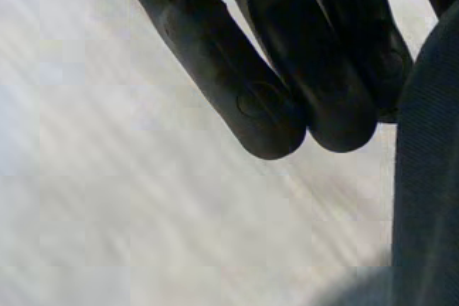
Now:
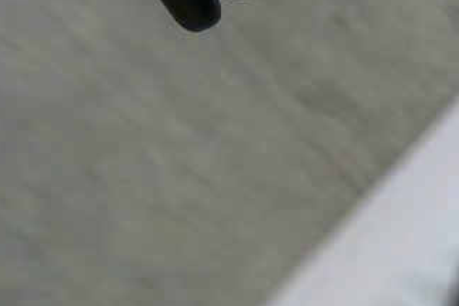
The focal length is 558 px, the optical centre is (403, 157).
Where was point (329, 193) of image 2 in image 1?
[328, 280]
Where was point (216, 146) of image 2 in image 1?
[225, 227]
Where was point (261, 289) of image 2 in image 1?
out of view
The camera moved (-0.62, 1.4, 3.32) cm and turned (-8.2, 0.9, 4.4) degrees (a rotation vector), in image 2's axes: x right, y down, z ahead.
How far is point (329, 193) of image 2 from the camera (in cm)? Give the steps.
Match in image 1: (328, 280)
Lens distortion: small
Corrected for the turn = (328, 280) rotated by (8.2, -0.9, -4.4) degrees = (327, 204)
Shift in y = 204 - 193 = 11 px
Pixels from centre = 204 - 157 = 47 px
Depth = (focal length * move down - pixels from centre * move ahead) / shift = (558 * 1.4 - 47 * 3.32) / 11 = (781.2 - 156.04) / 11 = 625.16 / 11 = 56.8 cm
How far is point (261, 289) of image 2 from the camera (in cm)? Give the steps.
Match in image 1: out of view, so can't triangulate
Estimated depth: about 55.1 cm
